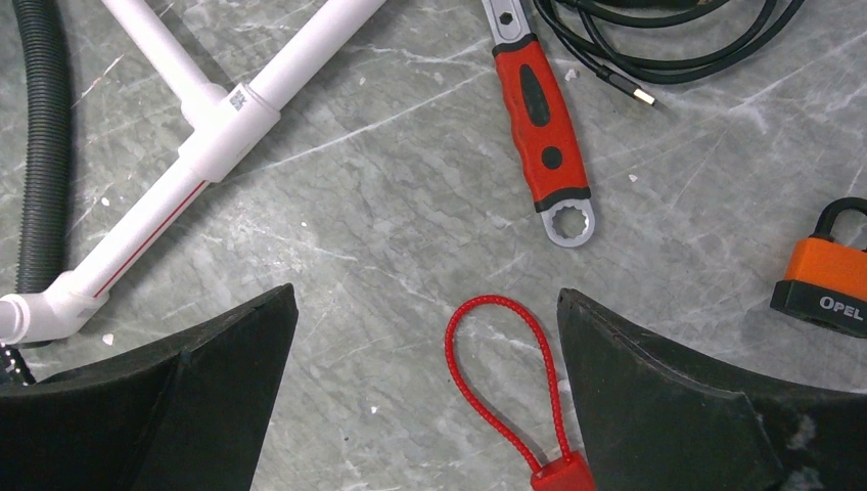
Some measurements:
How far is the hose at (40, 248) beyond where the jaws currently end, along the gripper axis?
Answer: Roughly 12.7 centimeters ahead of the tips.
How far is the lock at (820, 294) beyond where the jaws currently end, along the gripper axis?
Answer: Roughly 4.6 centimeters ahead of the tips.
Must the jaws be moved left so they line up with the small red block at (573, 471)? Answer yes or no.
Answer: no
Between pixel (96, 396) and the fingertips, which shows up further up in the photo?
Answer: The fingertips are further up in the photo.
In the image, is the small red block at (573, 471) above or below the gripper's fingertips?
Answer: In the image, the small red block at (573, 471) is below the gripper's fingertips.
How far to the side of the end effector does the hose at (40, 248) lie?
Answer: Approximately 29.6 centimeters to the left.
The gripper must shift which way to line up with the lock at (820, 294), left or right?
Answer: Right, I think.
